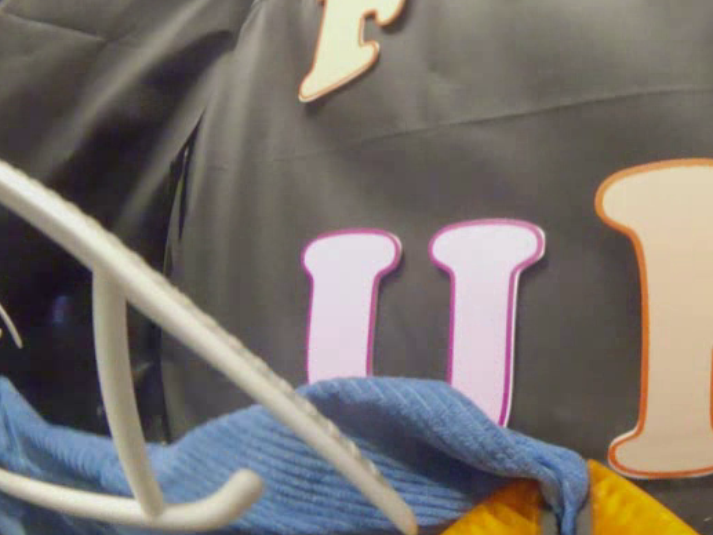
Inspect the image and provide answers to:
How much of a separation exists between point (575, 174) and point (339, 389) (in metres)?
0.323

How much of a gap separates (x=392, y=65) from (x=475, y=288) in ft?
1.192

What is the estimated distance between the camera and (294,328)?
0.551 m

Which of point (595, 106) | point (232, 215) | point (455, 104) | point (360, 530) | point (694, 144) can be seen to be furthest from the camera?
point (232, 215)

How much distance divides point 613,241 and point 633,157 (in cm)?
8.8

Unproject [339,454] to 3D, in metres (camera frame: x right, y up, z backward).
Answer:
(-0.008, -0.051, -0.102)

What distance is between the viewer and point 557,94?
1.212 ft

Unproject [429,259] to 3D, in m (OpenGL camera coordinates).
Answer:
(0.074, 0.008, -0.440)

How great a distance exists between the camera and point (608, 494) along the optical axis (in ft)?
0.309

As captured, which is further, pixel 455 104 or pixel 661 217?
pixel 455 104

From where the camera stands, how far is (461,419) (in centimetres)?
11.2

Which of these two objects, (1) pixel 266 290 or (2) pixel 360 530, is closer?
(2) pixel 360 530

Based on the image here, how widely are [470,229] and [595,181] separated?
129 millimetres

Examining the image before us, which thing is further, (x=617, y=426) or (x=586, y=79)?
(x=586, y=79)

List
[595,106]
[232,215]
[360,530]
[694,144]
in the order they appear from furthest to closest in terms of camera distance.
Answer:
[232,215] > [595,106] > [694,144] > [360,530]

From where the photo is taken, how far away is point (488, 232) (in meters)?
0.397

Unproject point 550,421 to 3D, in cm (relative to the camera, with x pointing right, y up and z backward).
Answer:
(15.9, -15.4, -33.4)

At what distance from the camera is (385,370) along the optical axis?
455 millimetres

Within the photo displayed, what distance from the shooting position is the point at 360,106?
56.1 centimetres

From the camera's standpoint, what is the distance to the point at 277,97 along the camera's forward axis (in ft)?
2.331

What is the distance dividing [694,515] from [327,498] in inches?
13.01

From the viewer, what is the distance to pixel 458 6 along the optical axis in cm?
48.4

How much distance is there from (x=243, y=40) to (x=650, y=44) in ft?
2.813
